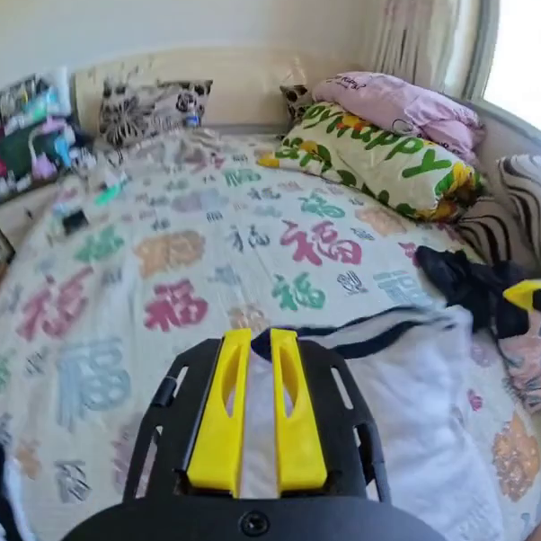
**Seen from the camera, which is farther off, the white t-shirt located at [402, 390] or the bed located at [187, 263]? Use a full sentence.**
Of the white t-shirt located at [402, 390] and the bed located at [187, 263], the one sitting further away is the bed.

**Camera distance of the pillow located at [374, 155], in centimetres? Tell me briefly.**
The pillow located at [374, 155] is at a depth of 114.4cm.

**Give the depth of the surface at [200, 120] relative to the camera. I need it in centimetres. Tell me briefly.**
The camera is separated from the surface at [200, 120] by 159.6cm.

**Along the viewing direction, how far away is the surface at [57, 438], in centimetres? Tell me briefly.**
Measured from the camera, the surface at [57, 438] is 29.2cm away.

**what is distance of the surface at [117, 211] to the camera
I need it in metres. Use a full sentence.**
The range from the camera to the surface at [117, 211] is 0.926m.

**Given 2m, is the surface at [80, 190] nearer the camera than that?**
yes

